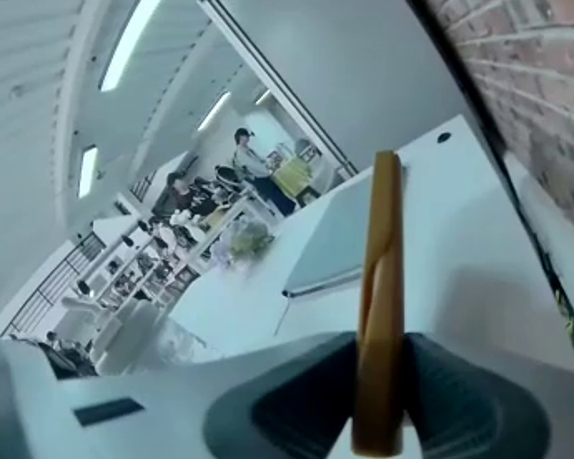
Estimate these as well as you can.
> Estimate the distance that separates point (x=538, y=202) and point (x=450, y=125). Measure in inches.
It's about 20.8 inches.
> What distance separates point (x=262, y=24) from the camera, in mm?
I'd estimate 756 millimetres.
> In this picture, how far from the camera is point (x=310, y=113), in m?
I'd say 0.892 metres.
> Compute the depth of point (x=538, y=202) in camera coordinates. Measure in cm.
I'd estimate 50.5 centimetres.
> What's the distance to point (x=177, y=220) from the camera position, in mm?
I'd say 2467 millimetres.
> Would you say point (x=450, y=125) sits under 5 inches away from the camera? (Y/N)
N
